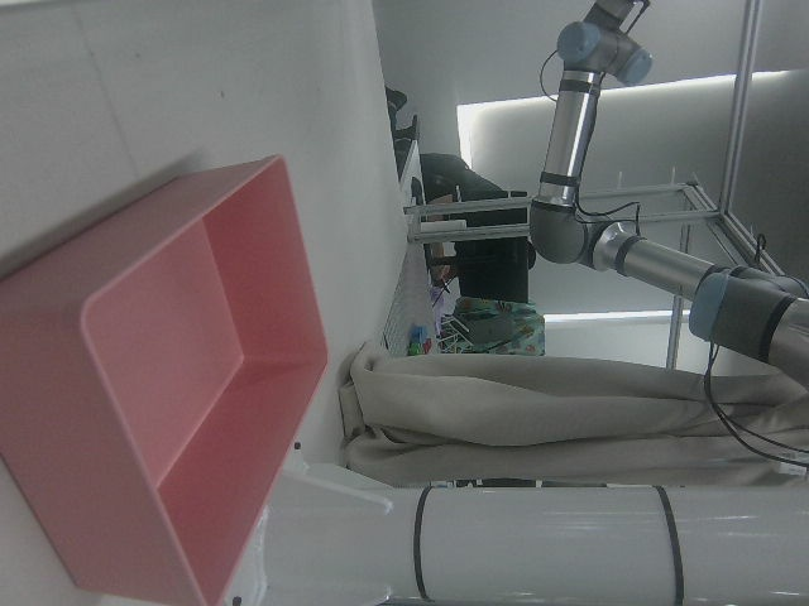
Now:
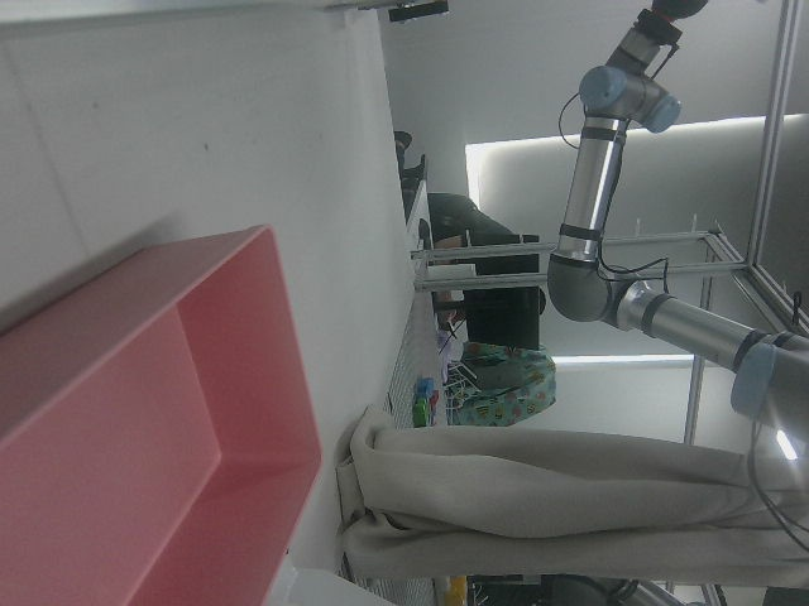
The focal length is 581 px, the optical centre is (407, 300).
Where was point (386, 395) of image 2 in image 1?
[382, 335]
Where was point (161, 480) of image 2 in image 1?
[199, 367]
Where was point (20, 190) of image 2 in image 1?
[89, 120]
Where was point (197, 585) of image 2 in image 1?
[233, 444]
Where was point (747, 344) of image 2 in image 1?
[706, 275]
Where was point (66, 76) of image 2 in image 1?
[116, 29]
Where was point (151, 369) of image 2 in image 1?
[187, 276]
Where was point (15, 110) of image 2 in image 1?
[82, 56]
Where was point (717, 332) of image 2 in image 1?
[681, 268]
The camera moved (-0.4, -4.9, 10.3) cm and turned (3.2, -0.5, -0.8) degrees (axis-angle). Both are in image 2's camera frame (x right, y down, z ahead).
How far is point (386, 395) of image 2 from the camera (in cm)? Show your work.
Match in image 1: (382, 335)
Lens distortion: small
Without the rotation = (382, 335) rotated by (-3.2, 0.5, 0.8) degrees = (386, 367)
Shift in y = 367 - 395 = -28 px
Pixels from centre = 367 - 300 = 67 px
Depth = (focal length · move down - pixels from centre · move ahead) / shift = (581 · (-4.9) - 67 · 10.3) / (-28) = (-2846.9 - 690.1) / (-28) = -3537 / (-28) = 126.3 cm
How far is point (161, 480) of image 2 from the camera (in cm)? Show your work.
Match in image 1: (199, 367)
Lens distortion: small
Without the rotation = (199, 367) rotated by (-3.2, 0.5, 0.8) degrees = (202, 397)
Shift in y = 397 - 480 = -83 px
Pixels from centre = 397 - 300 = 97 px
Depth = (focal length · move down - pixels from centre · move ahead) / shift = (581 · (-4.9) - 97 · 10.3) / (-83) = (-2846.9 - 999.1) / (-83) = -3846 / (-83) = 46.3 cm
